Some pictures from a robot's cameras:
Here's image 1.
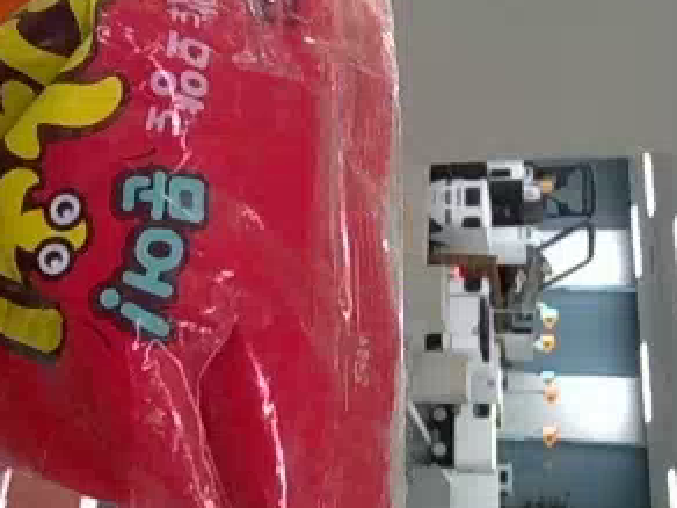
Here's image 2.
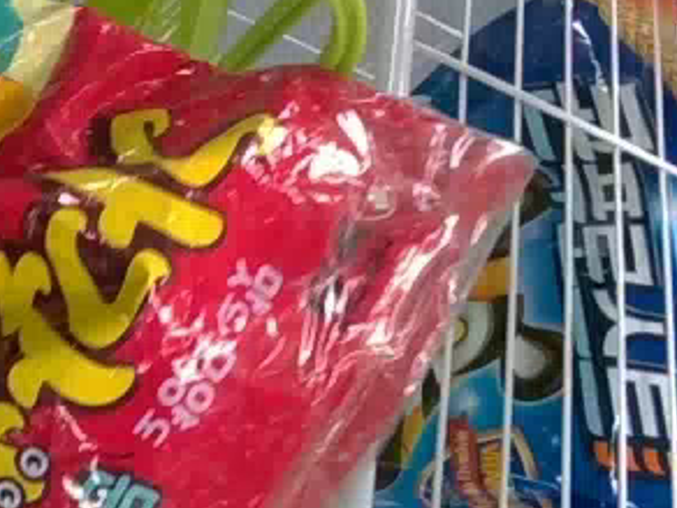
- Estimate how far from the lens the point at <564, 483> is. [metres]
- Estimated at 0.391 meters.
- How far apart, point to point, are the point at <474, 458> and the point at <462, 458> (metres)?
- Straight line: 0.006 meters.
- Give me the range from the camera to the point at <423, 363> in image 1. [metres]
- Looks like 6.838 meters.
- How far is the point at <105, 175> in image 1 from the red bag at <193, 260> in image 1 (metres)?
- roughly 0.018 meters
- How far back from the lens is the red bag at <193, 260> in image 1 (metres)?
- The depth is 0.128 meters.
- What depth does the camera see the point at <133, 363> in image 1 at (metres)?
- Looks like 0.125 meters.
